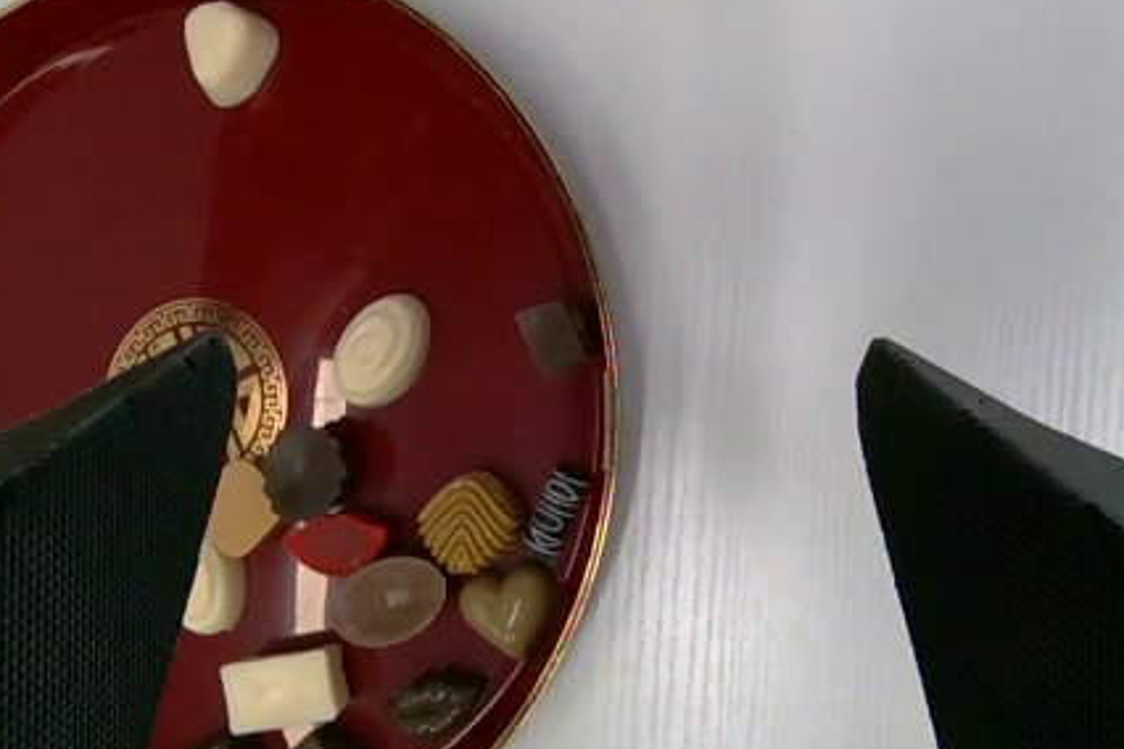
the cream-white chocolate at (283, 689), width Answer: Approx. 2.1 centimetres.
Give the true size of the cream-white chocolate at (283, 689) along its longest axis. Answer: Approx. 3.9 centimetres.
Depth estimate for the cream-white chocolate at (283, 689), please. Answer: Approx. 31.4 centimetres.
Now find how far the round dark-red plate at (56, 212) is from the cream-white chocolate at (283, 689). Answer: Approx. 18.6 centimetres.
